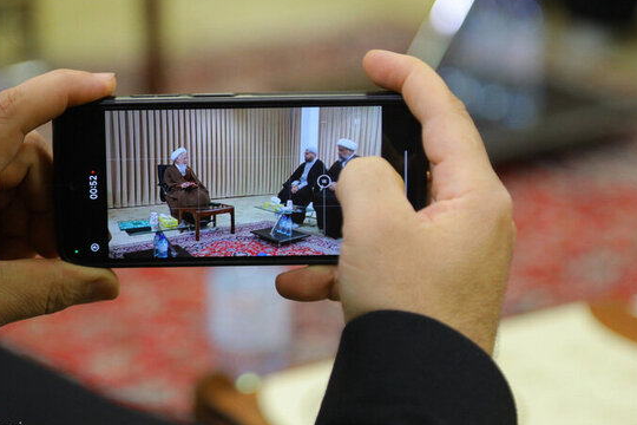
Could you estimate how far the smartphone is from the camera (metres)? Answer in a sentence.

The z-distance from the camera to the smartphone is 0.610 m.

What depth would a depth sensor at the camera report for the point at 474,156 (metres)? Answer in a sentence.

The range from the camera to the point at 474,156 is 0.561 m.

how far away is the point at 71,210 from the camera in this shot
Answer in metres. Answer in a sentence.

The point at 71,210 sits 0.618 m from the camera.

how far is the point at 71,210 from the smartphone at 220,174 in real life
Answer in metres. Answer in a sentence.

The vector from the smartphone at 220,174 to the point at 71,210 has a length of 0.064 m.

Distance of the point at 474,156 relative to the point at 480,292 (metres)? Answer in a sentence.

The point at 480,292 and the point at 474,156 are 0.054 m apart.

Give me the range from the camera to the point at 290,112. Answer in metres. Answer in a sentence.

From the viewpoint of this photo, the point at 290,112 is 0.607 m away.

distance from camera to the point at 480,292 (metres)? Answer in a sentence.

The z-distance from the camera to the point at 480,292 is 0.539 m.

